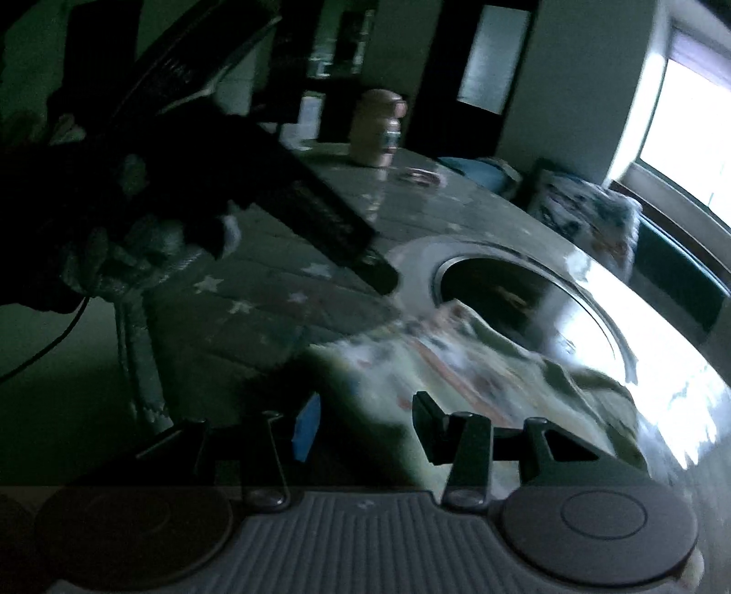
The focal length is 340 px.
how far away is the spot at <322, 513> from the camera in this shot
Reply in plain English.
Depth: 0.05 m.

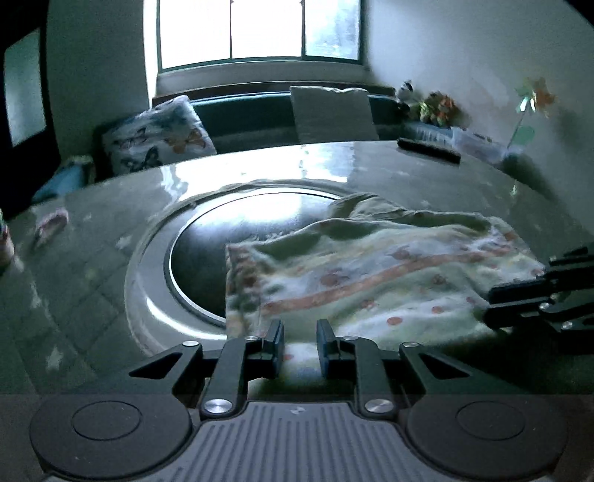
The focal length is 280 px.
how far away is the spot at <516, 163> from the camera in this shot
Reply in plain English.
Depth: 1.23 m.

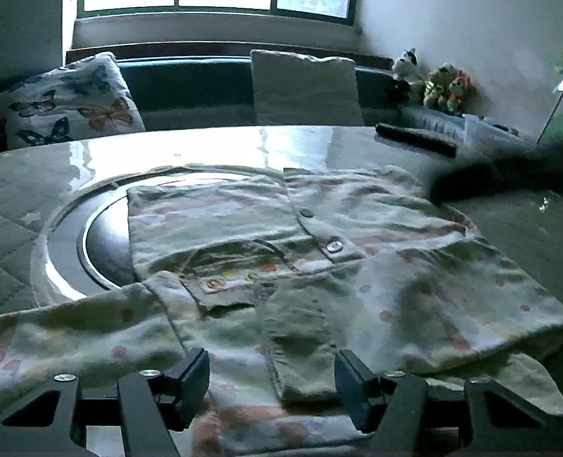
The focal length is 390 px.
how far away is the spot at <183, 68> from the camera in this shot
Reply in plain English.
Depth: 1.77 m.

